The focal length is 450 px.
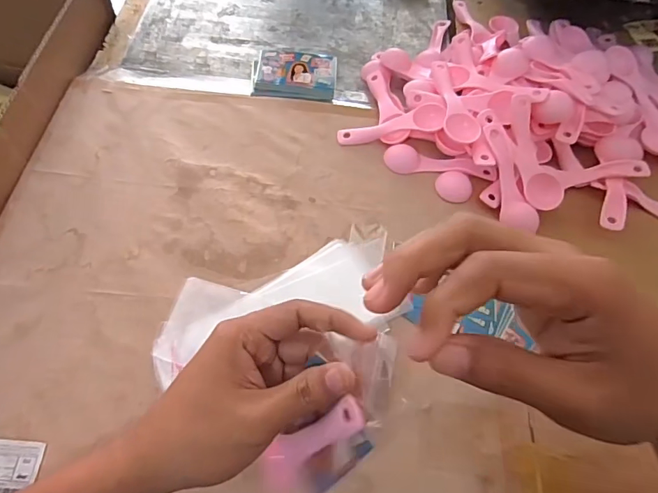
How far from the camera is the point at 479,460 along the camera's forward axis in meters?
0.344

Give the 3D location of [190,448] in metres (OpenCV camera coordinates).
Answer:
(-0.076, 0.109, 0.245)

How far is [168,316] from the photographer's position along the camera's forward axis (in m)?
0.369

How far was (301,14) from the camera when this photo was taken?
588mm

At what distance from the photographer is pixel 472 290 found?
0.183 metres

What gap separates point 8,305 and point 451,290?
368 mm

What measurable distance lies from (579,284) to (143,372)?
30.2 cm

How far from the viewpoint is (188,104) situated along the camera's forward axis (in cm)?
48.3

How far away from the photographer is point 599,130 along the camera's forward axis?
48.2 cm

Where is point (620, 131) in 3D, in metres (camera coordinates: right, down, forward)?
(0.304, -0.122, 0.487)

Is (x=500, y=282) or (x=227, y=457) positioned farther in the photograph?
(x=227, y=457)

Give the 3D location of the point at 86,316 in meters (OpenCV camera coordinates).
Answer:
(-0.202, 0.057, 0.364)

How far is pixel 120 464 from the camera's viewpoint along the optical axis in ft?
0.799

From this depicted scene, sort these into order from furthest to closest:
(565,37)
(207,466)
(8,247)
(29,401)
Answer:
(565,37) > (8,247) > (29,401) > (207,466)

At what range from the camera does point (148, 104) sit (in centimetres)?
47.7

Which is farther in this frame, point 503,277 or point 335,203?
point 335,203

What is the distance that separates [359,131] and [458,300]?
32.5cm

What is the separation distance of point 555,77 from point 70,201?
504 mm

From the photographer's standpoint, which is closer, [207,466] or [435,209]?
[207,466]

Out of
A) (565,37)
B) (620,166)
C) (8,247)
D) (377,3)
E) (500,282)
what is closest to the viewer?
(500,282)

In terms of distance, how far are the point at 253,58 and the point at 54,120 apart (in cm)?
23.6

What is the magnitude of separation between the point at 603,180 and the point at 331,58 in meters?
0.324

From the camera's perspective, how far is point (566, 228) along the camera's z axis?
0.437 meters
